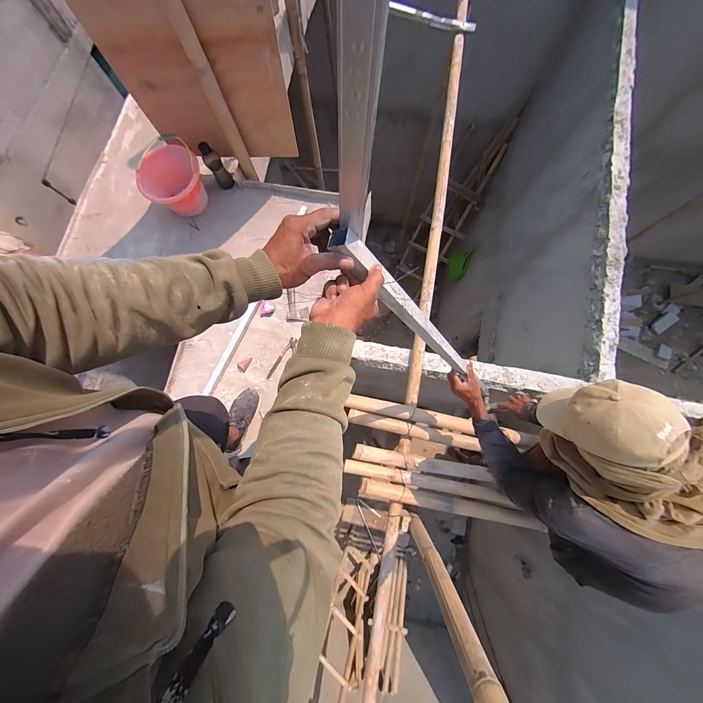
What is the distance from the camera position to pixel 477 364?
4.653 ft

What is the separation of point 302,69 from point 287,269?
7.376 feet

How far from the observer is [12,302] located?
26.0 cm

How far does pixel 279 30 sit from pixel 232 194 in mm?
1113

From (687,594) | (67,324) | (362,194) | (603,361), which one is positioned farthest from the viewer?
(603,361)

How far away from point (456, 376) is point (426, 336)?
0.40 m

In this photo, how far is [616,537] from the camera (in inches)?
25.01

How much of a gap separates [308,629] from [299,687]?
0.03 m

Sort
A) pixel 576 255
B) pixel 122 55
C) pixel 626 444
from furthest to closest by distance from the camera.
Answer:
pixel 576 255 > pixel 122 55 > pixel 626 444

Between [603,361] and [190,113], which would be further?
[603,361]

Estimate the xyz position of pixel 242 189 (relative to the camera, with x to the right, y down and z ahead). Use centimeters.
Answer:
(-55.5, -82.3, 150.8)

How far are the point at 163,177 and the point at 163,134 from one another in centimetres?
18.0

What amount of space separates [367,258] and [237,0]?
1.16 meters

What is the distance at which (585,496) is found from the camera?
2.239 ft

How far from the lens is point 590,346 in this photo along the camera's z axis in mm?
1453

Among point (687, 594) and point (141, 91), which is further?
point (141, 91)

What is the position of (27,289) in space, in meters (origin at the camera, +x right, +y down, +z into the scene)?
(-0.289, -0.056, 0.265)

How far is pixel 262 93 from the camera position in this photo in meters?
1.16

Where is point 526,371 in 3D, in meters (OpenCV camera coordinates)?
(0.828, 0.094, 1.401)

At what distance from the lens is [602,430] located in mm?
579

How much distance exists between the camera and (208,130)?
1327mm

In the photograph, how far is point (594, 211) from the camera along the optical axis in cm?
165.1
